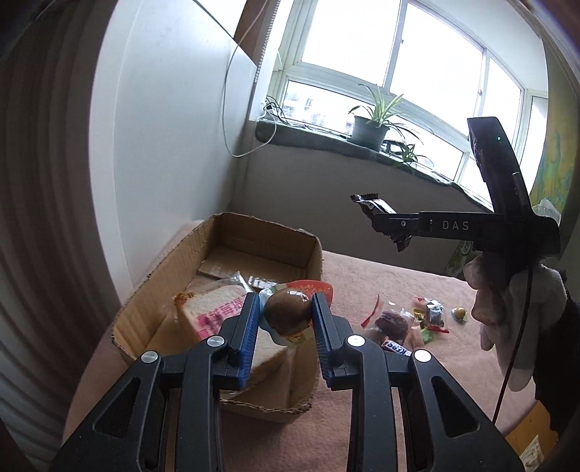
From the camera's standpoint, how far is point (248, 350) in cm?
8.1

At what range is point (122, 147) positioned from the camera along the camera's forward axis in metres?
0.17

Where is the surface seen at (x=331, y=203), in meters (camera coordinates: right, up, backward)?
(0.173, 0.144, -0.819)

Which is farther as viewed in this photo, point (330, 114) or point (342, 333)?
point (330, 114)

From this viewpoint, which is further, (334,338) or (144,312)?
(144,312)

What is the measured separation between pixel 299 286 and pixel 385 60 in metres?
1.73

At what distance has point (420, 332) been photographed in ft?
0.90

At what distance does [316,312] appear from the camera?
0.10m

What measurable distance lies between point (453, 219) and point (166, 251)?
37.2cm

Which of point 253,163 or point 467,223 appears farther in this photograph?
point 253,163

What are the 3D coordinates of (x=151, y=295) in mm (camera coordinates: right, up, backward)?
(-136, -54, -193)

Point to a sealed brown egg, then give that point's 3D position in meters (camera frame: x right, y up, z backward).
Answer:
[288, 316], at (0.001, -0.040, -0.113)

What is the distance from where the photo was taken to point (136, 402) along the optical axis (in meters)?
0.04

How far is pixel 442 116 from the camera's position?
1.22m

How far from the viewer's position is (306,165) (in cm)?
75.7

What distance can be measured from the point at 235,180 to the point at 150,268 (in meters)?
0.57

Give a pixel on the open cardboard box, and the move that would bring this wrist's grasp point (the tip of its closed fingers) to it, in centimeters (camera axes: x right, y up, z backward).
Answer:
[254, 232], offset (-4.9, 4.9, -21.9)

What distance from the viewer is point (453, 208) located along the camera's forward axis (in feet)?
2.62

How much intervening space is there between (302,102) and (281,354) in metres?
1.52
